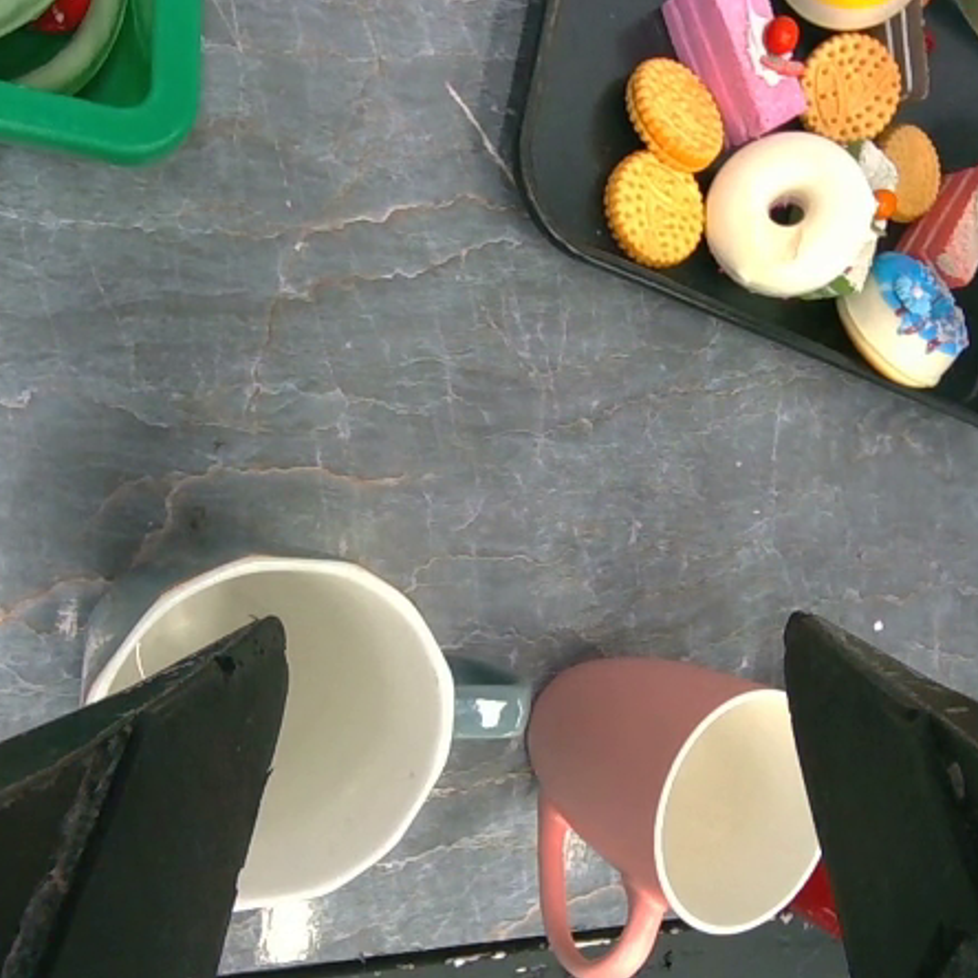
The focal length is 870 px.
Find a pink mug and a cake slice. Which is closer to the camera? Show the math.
Pink mug: pixel (666, 761), depth ≈ 27.1 cm
Cake slice: pixel (714, 25), depth ≈ 35.0 cm
Comparison: 27.1 < 35.0
Answer: pink mug
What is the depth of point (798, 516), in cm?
43.2
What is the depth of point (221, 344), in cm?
28.8
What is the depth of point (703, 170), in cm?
38.0
